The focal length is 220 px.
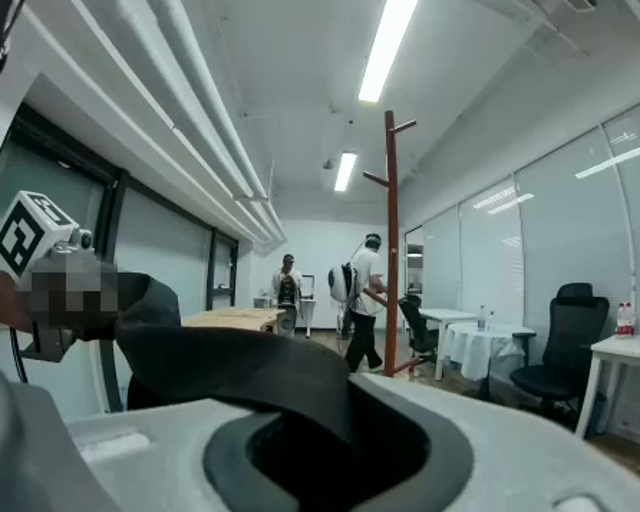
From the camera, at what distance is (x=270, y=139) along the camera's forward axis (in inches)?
129.31

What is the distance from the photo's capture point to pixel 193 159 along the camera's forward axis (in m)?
1.683

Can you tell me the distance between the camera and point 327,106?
2565mm

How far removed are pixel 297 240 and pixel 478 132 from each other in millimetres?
4025

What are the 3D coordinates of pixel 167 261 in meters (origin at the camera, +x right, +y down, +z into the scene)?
(-1.595, 0.043, 2.039)

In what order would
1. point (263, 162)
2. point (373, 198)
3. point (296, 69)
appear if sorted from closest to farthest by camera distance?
point (296, 69)
point (263, 162)
point (373, 198)

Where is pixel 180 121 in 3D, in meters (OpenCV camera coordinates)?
(-0.874, -0.838, 1.124)

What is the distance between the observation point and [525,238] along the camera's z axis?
1736 millimetres

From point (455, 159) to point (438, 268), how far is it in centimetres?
188.0

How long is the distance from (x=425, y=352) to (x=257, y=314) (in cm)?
210.9

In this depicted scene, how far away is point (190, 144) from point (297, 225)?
3.584 meters

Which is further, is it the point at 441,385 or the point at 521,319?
the point at 441,385

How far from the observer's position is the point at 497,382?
5.680 ft

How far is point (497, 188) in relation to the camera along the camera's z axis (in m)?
2.166

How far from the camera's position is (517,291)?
1.789 metres

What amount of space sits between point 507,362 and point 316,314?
3821 mm

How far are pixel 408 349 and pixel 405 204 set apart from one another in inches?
134.08

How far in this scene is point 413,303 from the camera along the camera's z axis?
98.58 inches

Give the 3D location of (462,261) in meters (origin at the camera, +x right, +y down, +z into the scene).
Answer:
(2.100, 0.065, 2.810)

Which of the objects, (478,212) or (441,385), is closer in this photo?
(441,385)

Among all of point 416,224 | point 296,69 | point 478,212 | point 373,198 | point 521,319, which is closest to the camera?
point 521,319

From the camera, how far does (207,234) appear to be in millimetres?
2903
